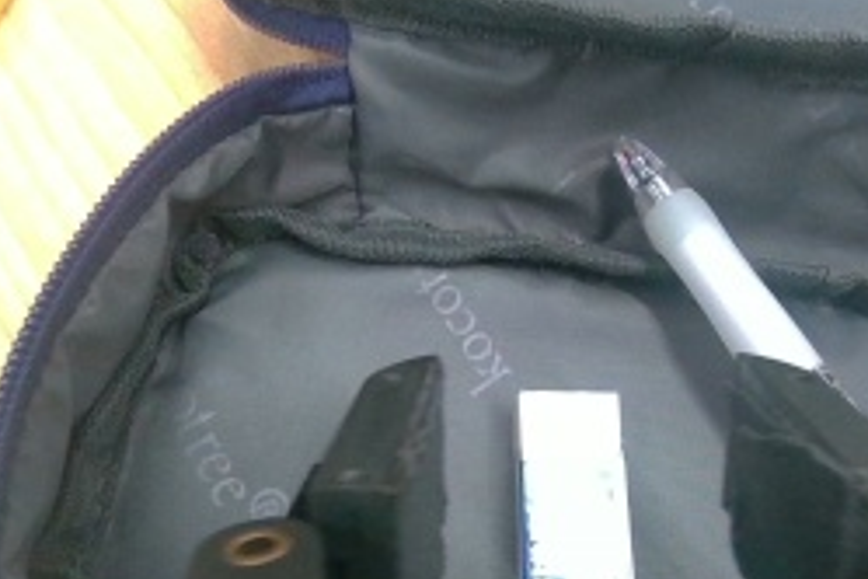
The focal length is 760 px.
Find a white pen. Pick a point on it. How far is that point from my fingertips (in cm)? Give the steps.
Where the fingertips would meet: at (580, 430), depth ≈ 11.2 cm
White pen: at (716, 270), depth ≈ 12.9 cm
Forward = object depth - fingertip depth = 12.9 - 11.2 = 1.7 cm
Right of the fingertips ≈ 2.4 cm
Down from the fingertips ≈ -2.6 cm
Straight-line distance = √(forward² + right² + down²) = √(1.7² + 2.4² + (-2.6)²) = 3.9 cm
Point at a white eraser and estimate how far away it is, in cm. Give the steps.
Pixel: (576, 524)
Edge pixels: (520, 529), (628, 526)
Apparent size = √((628 - 520)² + (529 - 526)²) = 108 px
True size ≈ 1.7 cm
Distance from the camera = focal length × true size / apparent size = 760 × 1.7 / 108 = 12.0 cm
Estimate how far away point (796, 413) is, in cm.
8.2
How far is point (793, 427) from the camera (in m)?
0.080
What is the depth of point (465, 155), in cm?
14.1
